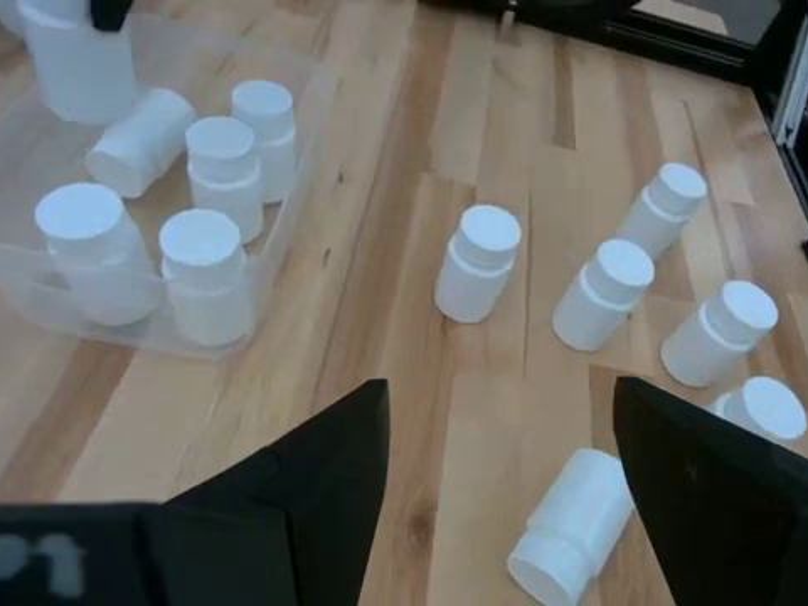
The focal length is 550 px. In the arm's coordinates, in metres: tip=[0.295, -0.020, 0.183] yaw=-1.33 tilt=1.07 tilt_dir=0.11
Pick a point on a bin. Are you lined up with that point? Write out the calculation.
Bin: pixel (162, 334)
Where the gripper would land if lowered vertically: below the image
Gap right in the image ≈ -0.131 m
Gap up in the image ≈ 0.120 m
Image right, in the arm's axes = (cos(yaw), sin(yaw)) = (cos(-1.33), sin(-1.33)) = (0.238, -0.971)
Image up, in the arm's axes = (-sin(yaw), cos(yaw)) = (0.971, 0.238)
Move = gap right × image right + gap up × image up = -0.131 × (0.238, -0.971) + 0.120 × (0.971, 0.238) = (0.085, 0.156) m
New position = tip + move = (0.295, -0.020) + (0.085, 0.156) = (0.380, 0.136) m
Length of the move = √(0.085² + 0.156²) = 0.178 m
Lined up (within 0.02 m)? 0.178 ≥ 0.02, so no
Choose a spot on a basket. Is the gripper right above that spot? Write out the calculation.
Basket: pixel (17, 288)
Where the gripper would land if lowered vertically: below the image
Gap right in the image ≈ -0.193 m
Gap up in the image ≈ 0.119 m
Image right, in the arm's axes = (cos(yaw), sin(yaw)) = (cos(-1.33), sin(-1.33)) = (0.238, -0.971)
Image up, in the arm's axes = (-sin(yaw), cos(yaw)) = (0.971, 0.238)
Move = gap right × image right + gap up × image up = -0.193 × (0.238, -0.971) + 0.119 × (0.971, 0.238) = (0.070, 0.216) m
New position = tip + move = (0.295, -0.020) + (0.070, 0.216) = (0.365, 0.196) m
Length of the move = √(0.070² + 0.216²) = 0.227 m
Lined up (within 0.02 m)? 0.227 ≥ 0.02, so no
